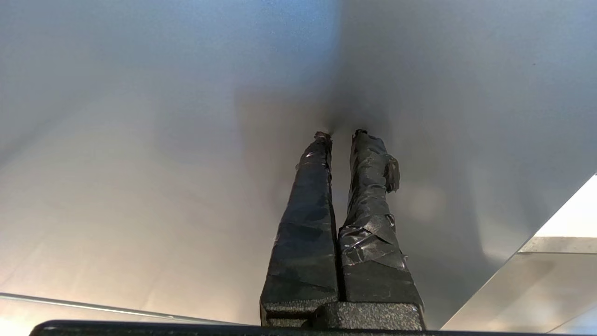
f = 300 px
* **depth of the spot at pixel (536, 55):** 10.0 cm
* **the spot at pixel (185, 310) to the spot at pixel (356, 39) depth separation:** 21.4 cm
* **distance camera to the spot at pixel (270, 183):** 15.7 cm
* **nearest to cam (the spot at pixel (390, 120)|the spot at pixel (50, 223)):** the spot at pixel (390, 120)
